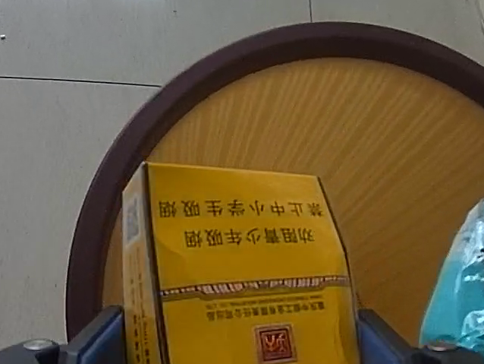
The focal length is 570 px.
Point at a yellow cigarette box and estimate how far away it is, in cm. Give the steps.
Location: (240, 304)
Edges: (125, 322), (355, 312)
Size in the image = √((355 - 125)² + (322 - 312)²) = 230 px
Actual size ≈ 5.8 cm
Depth = focal length × actual size / size in the image = 570 × 5.8 / 230 = 14.4 cm
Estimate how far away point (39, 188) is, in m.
0.468
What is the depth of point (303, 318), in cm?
13.5
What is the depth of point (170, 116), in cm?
22.4
